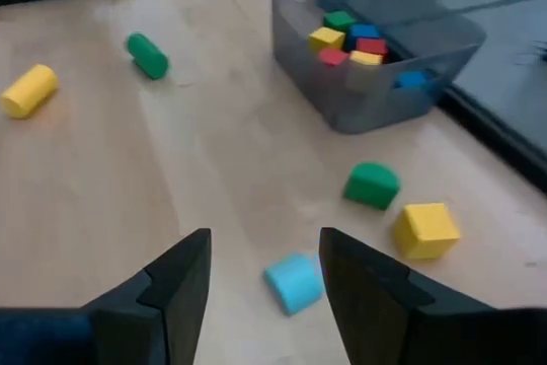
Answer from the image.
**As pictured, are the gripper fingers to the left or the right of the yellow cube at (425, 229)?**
left

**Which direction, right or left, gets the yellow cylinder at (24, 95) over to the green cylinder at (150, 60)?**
right

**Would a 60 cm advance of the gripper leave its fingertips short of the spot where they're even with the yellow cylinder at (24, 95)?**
no

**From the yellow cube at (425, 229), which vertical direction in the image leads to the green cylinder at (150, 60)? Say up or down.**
up

